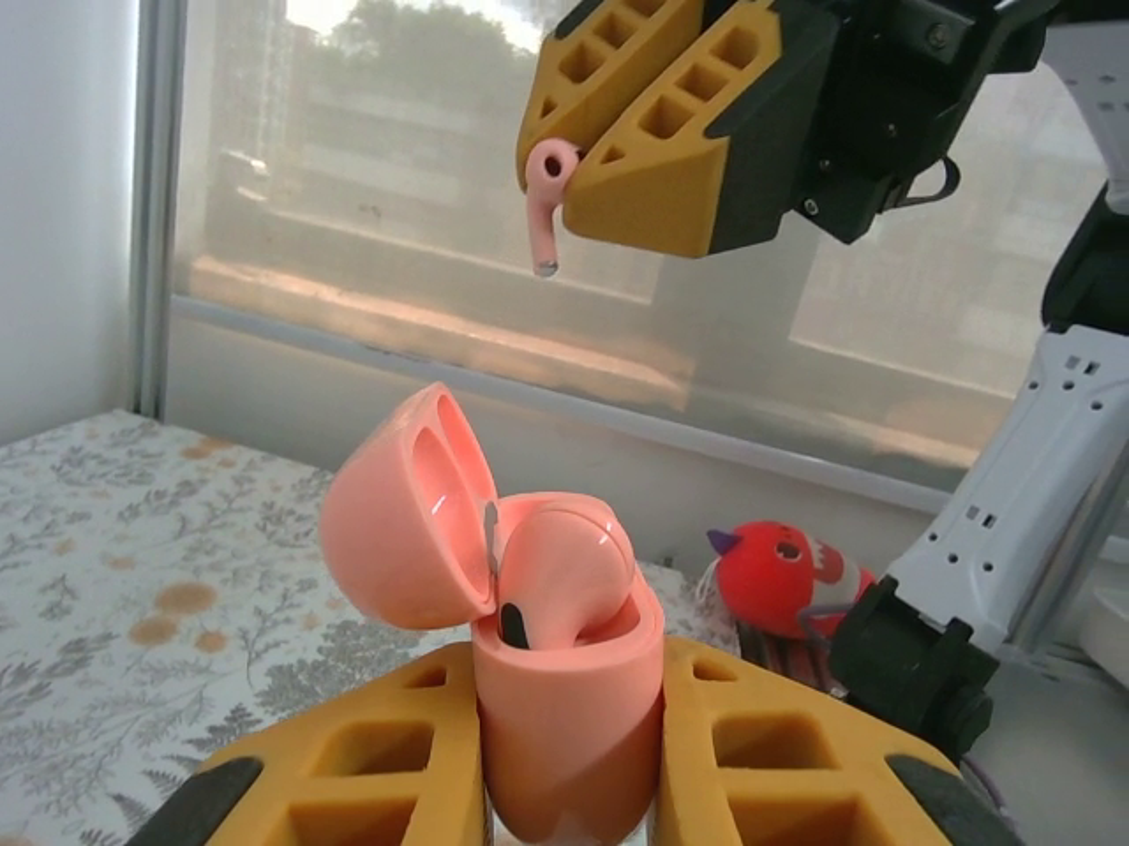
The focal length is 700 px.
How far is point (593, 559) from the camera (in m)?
0.07
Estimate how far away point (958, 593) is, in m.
0.40
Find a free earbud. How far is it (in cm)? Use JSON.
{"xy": [551, 166], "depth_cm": 16.2}
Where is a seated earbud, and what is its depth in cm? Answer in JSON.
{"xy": [567, 571], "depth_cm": 7.3}
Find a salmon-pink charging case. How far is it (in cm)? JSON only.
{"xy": [426, 550], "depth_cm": 6.8}
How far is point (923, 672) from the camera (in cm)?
39.2
